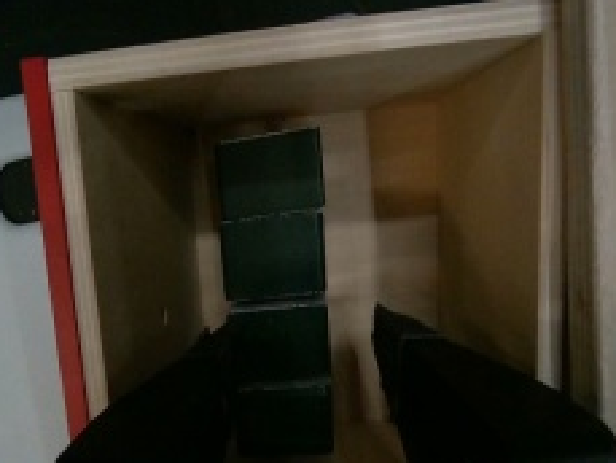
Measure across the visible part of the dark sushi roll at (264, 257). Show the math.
Actual size ≈ 3.1 cm
Edges: (224, 261), (323, 252)
Size in pixels = √((323 − 224)² + (261 − 252)²) = 99 px
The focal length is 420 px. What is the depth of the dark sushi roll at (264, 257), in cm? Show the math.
Depth = focal length × actual size / size in pixels = 420 × 3.1 / 99 = 13.2 cm
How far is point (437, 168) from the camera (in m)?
0.18
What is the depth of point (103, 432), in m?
0.08
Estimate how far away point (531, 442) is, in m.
0.07
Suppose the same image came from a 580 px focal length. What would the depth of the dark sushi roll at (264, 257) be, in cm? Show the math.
Depth = focal length × actual size / size in pixels = 580 × 3.1 / 99 = 18.2 cm
